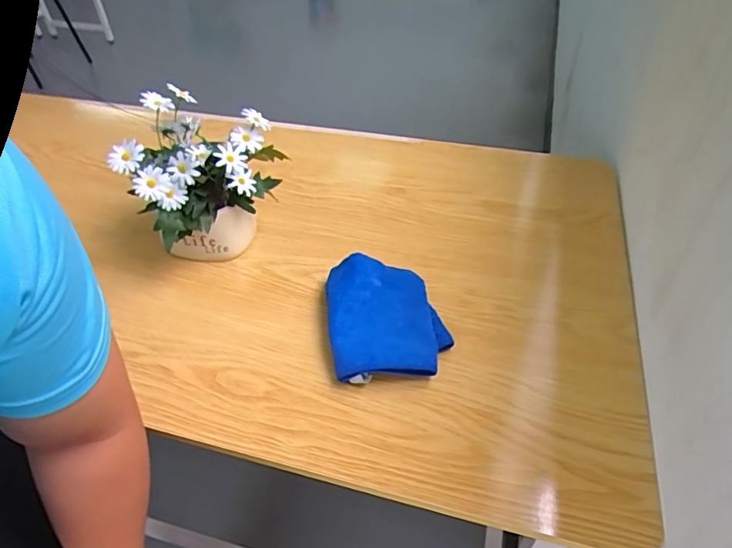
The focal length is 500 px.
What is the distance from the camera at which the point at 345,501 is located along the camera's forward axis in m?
1.059

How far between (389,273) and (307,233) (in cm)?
16.0

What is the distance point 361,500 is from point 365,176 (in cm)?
68.4

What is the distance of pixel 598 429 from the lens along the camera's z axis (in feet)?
1.488

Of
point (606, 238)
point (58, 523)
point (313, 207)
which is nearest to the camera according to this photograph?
point (58, 523)

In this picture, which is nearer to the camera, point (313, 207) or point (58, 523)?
point (58, 523)

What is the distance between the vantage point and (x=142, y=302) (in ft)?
1.916

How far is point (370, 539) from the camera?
103.7cm

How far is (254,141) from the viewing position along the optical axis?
0.558 m

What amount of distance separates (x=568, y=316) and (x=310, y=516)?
775 mm

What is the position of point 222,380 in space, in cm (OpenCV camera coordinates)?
(-14.3, 10.6, 50.4)

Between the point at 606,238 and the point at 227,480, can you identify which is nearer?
the point at 606,238

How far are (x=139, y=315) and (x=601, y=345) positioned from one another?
0.500 m

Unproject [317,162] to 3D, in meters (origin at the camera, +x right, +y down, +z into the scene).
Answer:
(-0.078, -0.179, 0.807)

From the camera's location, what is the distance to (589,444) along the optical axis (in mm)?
444

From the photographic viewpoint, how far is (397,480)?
42.4 centimetres

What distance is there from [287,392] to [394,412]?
106 millimetres

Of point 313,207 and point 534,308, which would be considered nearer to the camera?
point 534,308

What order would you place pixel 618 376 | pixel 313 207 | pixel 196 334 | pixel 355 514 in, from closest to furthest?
1. pixel 618 376
2. pixel 196 334
3. pixel 313 207
4. pixel 355 514

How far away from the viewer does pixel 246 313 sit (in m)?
0.569

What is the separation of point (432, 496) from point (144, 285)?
1.330 feet

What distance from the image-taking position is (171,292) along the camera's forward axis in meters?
0.593

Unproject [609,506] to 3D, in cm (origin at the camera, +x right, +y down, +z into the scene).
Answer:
(19.5, 18.6, 40.3)
